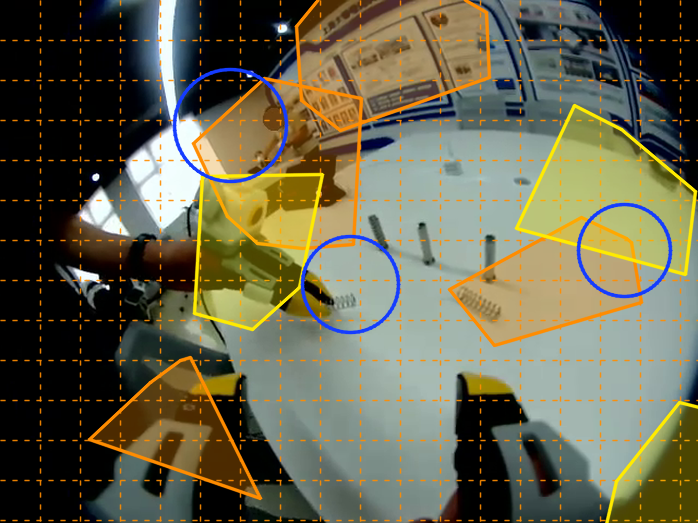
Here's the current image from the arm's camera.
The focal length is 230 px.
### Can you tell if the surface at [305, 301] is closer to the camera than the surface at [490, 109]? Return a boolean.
True

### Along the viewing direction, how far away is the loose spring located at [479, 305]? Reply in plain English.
Somewhere near 0.209 m.

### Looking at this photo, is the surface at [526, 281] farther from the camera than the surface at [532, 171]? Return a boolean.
False

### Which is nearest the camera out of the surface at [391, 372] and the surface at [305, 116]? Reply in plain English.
That would be the surface at [391, 372].

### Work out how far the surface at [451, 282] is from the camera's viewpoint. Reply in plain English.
That's 0.252 m.

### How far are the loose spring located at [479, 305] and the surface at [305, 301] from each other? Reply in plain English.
About 0.183 m, straight-line.

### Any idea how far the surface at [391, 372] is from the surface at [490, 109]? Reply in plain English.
Estimated: 2.021 m.

